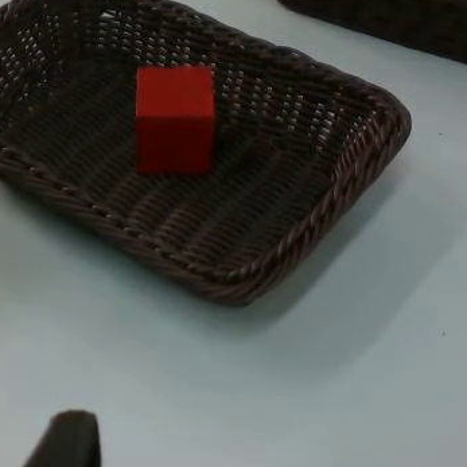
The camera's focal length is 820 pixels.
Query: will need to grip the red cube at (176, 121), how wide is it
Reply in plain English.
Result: To fit around the red cube at (176, 121), the fingers should spread 4.8 centimetres.
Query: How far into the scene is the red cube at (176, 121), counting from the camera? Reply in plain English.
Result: The red cube at (176, 121) lies at roughly 50.4 centimetres from the camera.
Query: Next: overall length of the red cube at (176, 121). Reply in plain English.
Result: The true length of the red cube at (176, 121), not its pixel size, is 6.7 centimetres.
